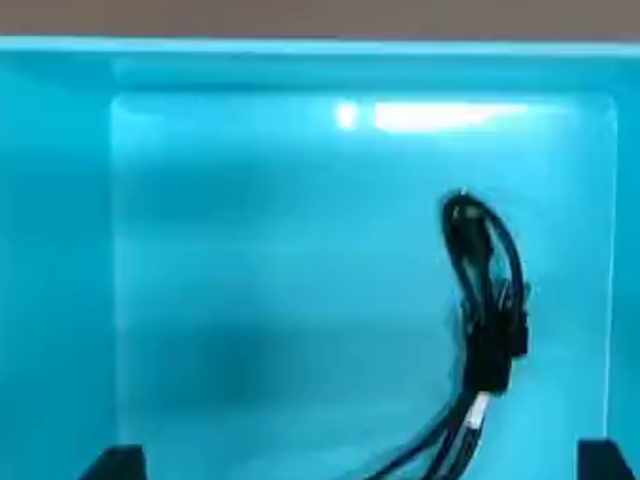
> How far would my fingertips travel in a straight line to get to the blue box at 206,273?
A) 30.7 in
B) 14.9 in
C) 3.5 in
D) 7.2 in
D
